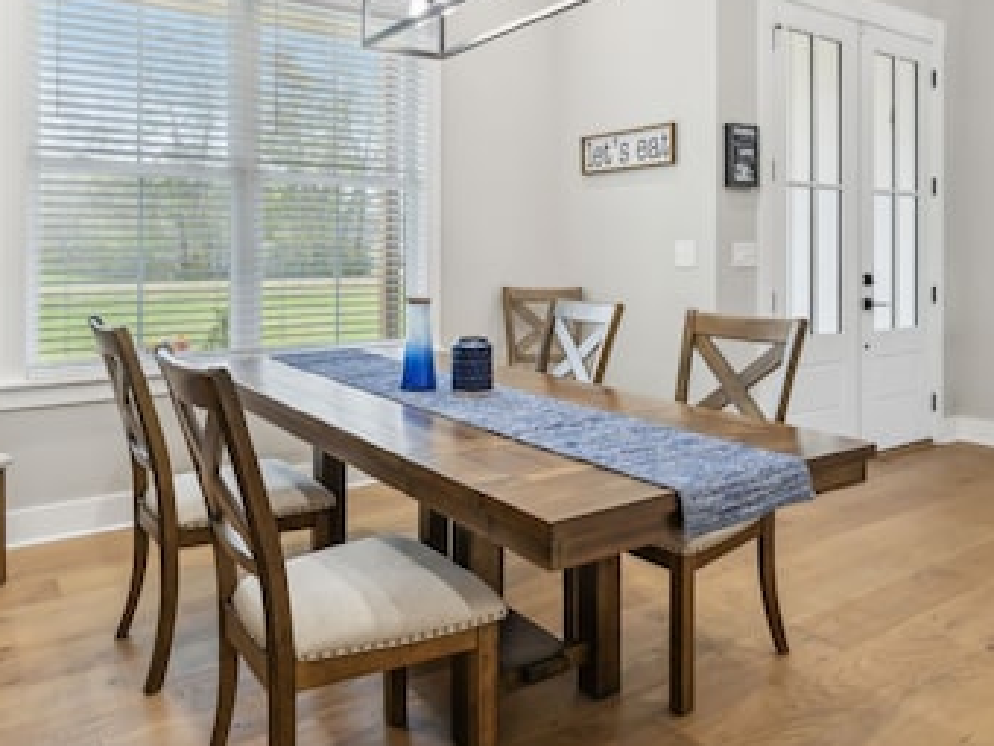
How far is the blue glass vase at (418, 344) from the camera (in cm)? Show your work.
Opposite edges: (418, 296), (418, 392)
Physical span ≈ 27.1 cm
Span in the image = 392 - 296 = 96 px
Focal length ≈ 840 px
Distance from the camera = focal length × physical span / span in the image = 840 × 27.1 / 96 = 237.1 cm
